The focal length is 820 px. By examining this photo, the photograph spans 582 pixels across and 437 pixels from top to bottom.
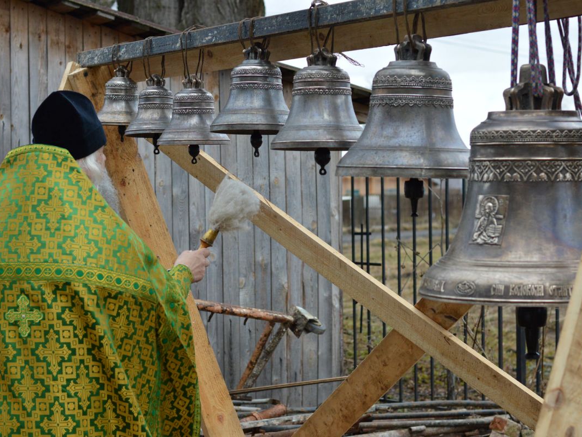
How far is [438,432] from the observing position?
532 centimetres

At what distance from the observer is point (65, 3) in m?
5.81

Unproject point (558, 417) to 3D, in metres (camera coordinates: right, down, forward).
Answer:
(0.53, 0.39, 1.62)

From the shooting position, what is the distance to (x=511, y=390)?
3624 millimetres

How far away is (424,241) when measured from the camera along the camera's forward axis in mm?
20603

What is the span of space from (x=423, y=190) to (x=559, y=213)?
730 mm

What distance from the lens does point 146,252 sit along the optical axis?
9.73 ft

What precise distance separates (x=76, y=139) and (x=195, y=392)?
109 centimetres

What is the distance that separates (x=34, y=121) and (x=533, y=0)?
1.91 meters

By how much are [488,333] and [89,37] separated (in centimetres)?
694

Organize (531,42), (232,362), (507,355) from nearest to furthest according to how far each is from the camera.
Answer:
(531,42), (232,362), (507,355)

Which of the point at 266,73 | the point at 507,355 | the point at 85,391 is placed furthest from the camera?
the point at 507,355

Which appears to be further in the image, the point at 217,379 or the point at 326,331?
the point at 326,331

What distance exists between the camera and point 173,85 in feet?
22.0

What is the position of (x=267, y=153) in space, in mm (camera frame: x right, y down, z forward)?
(-202, -565, 7146)

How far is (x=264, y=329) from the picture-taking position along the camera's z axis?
690cm

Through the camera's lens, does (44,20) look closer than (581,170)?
No

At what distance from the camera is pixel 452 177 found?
260 cm

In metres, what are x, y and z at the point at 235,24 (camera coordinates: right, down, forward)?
(-0.23, -0.80, 3.39)

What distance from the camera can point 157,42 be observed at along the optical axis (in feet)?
12.7

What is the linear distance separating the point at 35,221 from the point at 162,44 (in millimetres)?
1369

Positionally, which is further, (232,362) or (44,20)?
(232,362)

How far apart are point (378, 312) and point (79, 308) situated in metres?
1.50
